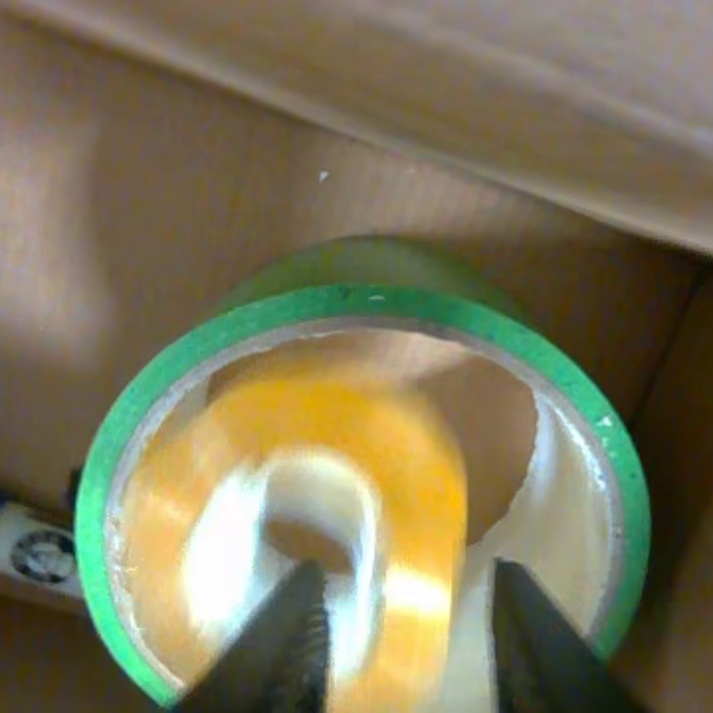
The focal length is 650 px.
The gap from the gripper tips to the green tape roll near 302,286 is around 47 mm.
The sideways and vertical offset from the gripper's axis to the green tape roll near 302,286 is 16 mm left and 42 mm up.
